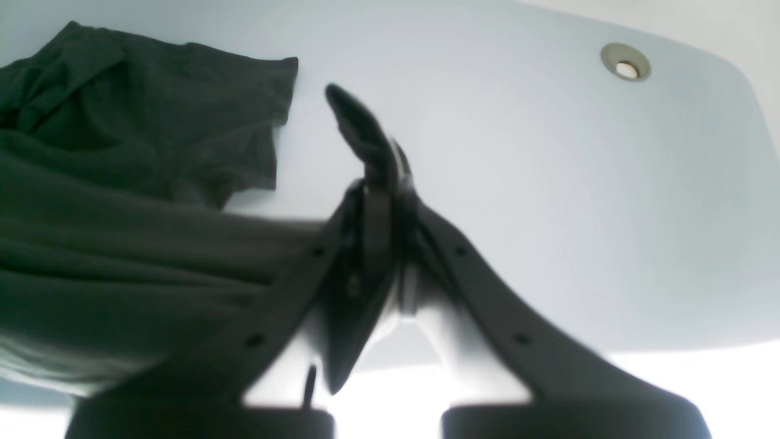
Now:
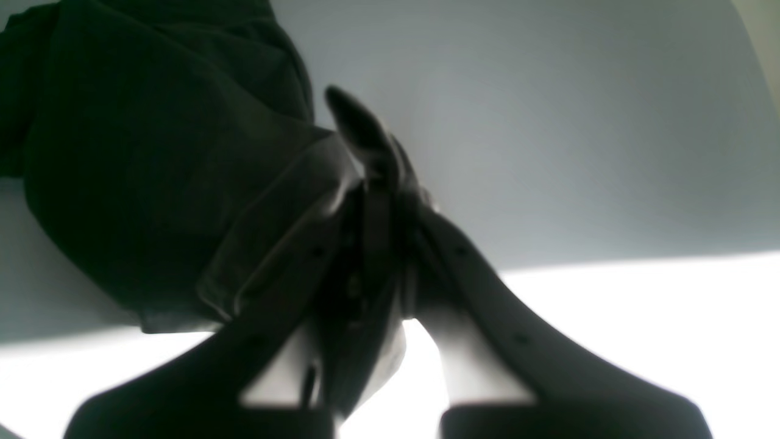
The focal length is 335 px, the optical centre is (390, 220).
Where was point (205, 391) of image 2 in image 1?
on the gripper
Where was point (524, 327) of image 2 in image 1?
on the gripper
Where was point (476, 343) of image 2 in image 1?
on the gripper
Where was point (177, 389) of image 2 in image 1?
on the gripper
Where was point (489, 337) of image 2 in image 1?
on the gripper
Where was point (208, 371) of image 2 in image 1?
on the gripper
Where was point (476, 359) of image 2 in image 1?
on the gripper
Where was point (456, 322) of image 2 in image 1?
on the gripper
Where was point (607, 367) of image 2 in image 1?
on the gripper
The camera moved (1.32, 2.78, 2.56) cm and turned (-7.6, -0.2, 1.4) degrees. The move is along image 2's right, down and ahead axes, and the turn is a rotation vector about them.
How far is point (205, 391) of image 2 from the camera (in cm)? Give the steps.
Match in image 1: it moves with the camera, so can't triangulate
Estimated depth ≈ 4.9 cm
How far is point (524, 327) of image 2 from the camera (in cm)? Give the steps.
Match in image 1: it moves with the camera, so can't triangulate
Estimated depth ≈ 6.1 cm
